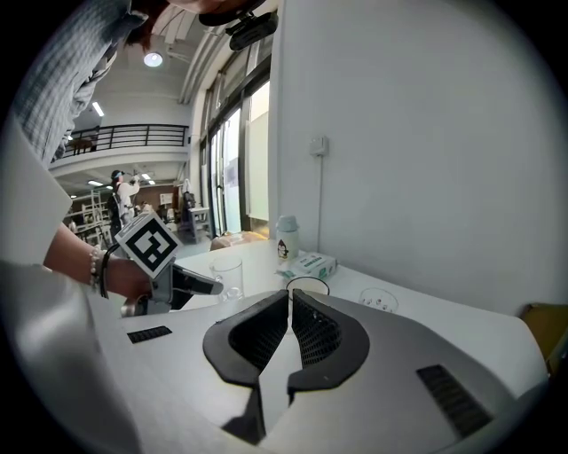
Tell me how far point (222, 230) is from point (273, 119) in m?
2.228

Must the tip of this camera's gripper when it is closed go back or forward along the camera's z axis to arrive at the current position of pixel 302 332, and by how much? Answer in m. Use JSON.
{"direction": "back", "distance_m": 0.020}

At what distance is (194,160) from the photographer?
2.916m

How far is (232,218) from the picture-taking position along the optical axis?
6.955 ft

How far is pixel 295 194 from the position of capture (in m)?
0.731

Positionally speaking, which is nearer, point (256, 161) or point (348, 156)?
point (348, 156)

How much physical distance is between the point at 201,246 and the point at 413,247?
3.377 metres

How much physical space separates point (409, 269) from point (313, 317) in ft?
1.766

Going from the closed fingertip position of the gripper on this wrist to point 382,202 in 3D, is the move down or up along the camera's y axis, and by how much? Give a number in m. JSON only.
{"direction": "up", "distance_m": 0.136}

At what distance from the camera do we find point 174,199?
288.0 centimetres

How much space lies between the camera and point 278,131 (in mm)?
732

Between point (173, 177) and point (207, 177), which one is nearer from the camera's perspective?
point (207, 177)

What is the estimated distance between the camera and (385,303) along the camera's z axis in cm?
27.1

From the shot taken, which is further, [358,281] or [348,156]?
[348,156]

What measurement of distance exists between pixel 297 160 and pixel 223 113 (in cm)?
232.8

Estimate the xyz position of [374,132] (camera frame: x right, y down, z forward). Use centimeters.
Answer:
(32.9, -35.7, 40.6)

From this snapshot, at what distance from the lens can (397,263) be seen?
0.419m

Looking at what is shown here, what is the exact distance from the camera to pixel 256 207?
162.3 centimetres

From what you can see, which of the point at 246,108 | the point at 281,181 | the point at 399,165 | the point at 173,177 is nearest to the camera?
the point at 399,165

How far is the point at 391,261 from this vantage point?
433 mm

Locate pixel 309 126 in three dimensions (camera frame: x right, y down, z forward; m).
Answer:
(0.099, -0.507, 0.596)

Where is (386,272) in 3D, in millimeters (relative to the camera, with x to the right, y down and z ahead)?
(384, 192, 449)

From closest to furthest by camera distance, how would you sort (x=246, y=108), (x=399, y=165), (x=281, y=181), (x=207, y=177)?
(x=399, y=165), (x=281, y=181), (x=246, y=108), (x=207, y=177)

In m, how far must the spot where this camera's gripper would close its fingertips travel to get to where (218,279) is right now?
0.224

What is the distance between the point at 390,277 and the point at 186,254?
10.009 feet

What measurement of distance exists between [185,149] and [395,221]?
16.638 ft

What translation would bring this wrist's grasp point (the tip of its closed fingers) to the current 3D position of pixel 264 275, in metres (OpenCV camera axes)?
(-0.077, 0.117, 0.321)
